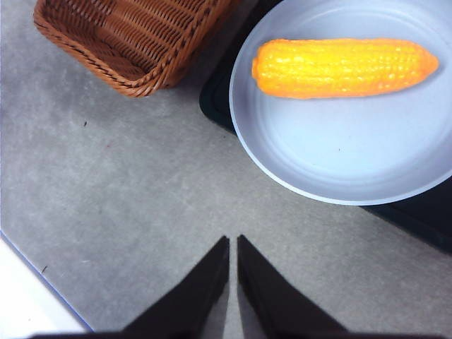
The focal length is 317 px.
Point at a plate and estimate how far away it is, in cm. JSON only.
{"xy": [339, 166], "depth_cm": 26.7}
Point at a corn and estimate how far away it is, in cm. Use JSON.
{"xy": [345, 67], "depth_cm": 24.9}
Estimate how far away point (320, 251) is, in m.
0.26
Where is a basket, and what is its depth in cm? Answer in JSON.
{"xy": [134, 42], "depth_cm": 35.5}
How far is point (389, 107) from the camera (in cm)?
26.6
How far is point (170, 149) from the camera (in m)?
0.32
